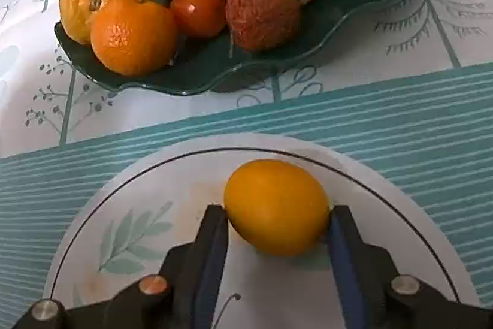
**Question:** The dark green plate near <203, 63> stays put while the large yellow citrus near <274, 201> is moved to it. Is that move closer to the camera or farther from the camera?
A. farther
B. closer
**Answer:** A

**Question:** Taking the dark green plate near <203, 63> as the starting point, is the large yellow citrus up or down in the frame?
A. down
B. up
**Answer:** A

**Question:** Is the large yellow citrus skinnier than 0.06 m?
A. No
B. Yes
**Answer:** B

